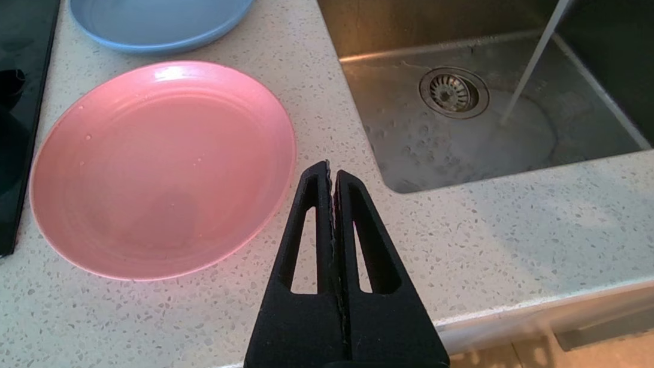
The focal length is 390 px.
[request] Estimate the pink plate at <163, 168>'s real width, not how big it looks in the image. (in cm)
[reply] 19.7
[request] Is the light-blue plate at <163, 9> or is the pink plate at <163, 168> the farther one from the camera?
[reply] light-blue plate
